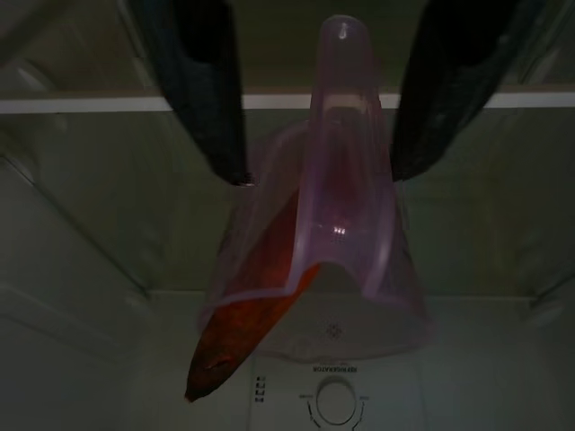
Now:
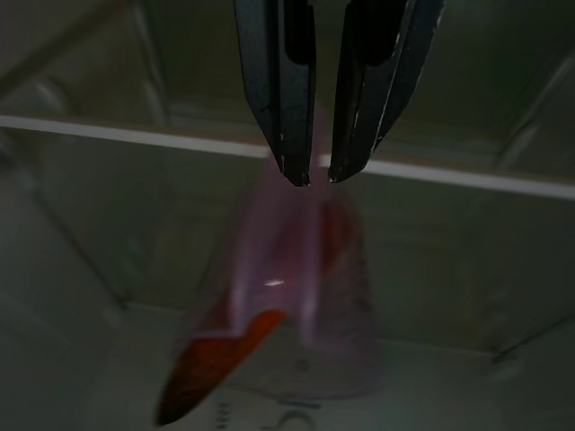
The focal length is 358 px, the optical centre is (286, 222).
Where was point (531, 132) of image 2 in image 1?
[553, 56]
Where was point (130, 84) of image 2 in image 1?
[117, 63]
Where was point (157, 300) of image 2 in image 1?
[179, 284]
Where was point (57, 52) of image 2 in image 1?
[32, 32]
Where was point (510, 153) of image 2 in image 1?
[530, 83]
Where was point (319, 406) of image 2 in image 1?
[355, 369]
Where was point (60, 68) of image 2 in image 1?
[39, 50]
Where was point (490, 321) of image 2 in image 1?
[523, 265]
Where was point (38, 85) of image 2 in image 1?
[18, 70]
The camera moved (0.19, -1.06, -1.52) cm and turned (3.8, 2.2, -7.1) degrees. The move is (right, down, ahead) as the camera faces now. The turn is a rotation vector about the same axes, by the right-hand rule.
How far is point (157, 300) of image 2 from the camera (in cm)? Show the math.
Match in image 1: (179, 284)
Lens distortion: small
Without the rotation = (179, 284) rotated by (-3.8, -2.2, 7.1) degrees = (154, 295)
Parallax in y = 295 - 300 = -5 px, too small to triangulate
Depth ≈ 42.6 cm
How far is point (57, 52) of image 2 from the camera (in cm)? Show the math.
Match in image 1: (32, 32)
Lens distortion: small
Without the rotation = (32, 32) rotated by (-3.8, -2.2, 7.1) degrees = (44, 27)
Parallax in y = 27 - 52 = -25 px
Pixels from centre = 27 - 222 = -195 px
Depth = (focal length × move down - pixels from centre × move ahead) / parallax = (358 × (-1.06) - (-195) × (-1.52)) / (-25) = (-379.48 - 296.4) / (-25) = -675.88 / (-25) = 27.0 cm
